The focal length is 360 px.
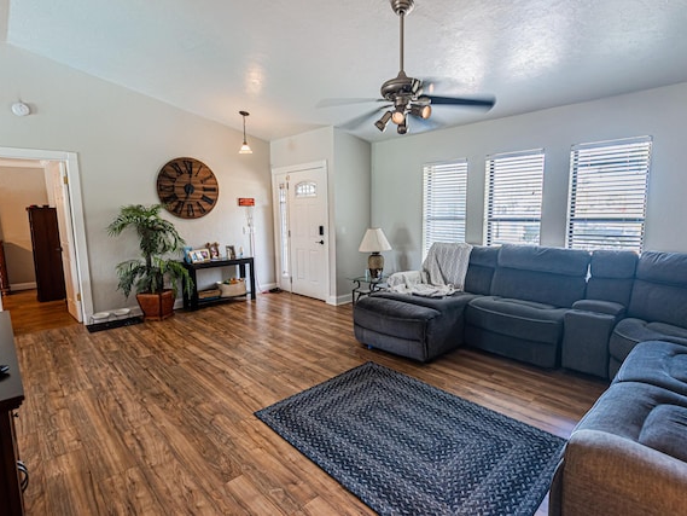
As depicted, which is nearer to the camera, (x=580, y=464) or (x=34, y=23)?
(x=580, y=464)

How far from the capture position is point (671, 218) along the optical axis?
332 centimetres

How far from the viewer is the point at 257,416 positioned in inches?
99.7

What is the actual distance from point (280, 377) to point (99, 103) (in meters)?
4.24

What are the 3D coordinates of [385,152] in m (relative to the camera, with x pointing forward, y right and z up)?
(5.58, 0.65, 1.63)

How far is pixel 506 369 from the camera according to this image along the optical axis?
129 inches

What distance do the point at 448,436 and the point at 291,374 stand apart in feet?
4.75

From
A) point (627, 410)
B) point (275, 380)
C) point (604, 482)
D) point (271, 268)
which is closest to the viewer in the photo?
point (604, 482)

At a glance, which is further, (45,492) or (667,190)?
(667,190)

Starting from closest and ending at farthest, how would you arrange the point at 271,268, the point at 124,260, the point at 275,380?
the point at 275,380 < the point at 124,260 < the point at 271,268

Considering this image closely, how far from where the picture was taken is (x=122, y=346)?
390 centimetres

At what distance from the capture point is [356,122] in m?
4.78

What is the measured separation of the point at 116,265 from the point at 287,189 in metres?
2.77

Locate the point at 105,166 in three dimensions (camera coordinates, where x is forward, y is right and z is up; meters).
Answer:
(4.69, -3.14, 1.21)

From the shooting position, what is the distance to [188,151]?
536cm

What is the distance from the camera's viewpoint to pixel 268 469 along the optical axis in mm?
2024

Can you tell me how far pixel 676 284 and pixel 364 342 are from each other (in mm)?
2757

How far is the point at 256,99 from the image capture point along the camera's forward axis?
4.51m

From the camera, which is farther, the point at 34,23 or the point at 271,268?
the point at 271,268

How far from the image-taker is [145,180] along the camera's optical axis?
5024mm

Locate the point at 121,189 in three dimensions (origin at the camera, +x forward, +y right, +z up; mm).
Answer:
(4833, -3020, 934)

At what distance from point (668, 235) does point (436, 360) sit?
2417 mm

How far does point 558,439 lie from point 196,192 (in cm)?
526
